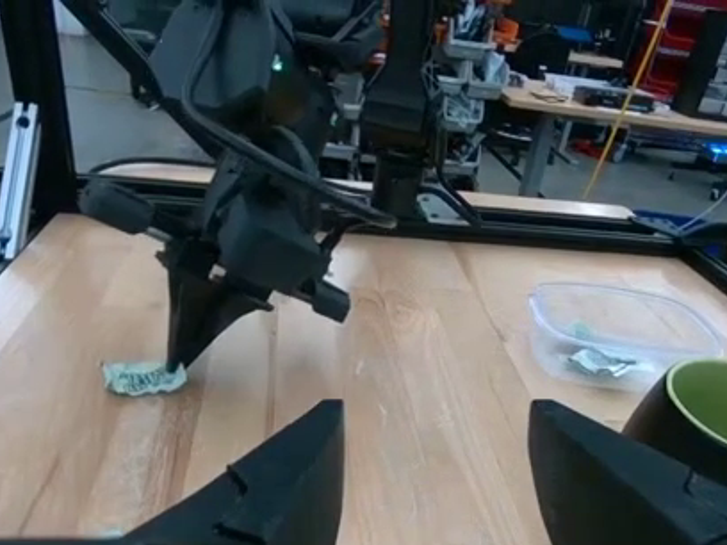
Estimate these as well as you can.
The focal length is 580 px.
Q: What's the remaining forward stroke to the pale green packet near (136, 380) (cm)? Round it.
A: about 25 centimeters
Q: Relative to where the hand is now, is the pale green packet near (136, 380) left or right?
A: left
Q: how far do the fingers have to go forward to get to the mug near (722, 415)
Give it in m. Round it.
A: about 0.16 meters
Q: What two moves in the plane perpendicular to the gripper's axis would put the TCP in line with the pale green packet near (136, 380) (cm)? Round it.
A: left: 17 centimeters, then down: 11 centimeters
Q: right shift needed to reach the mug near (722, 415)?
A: yes
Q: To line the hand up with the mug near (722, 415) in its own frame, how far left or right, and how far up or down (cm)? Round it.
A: right: 17 centimeters, then down: 9 centimeters
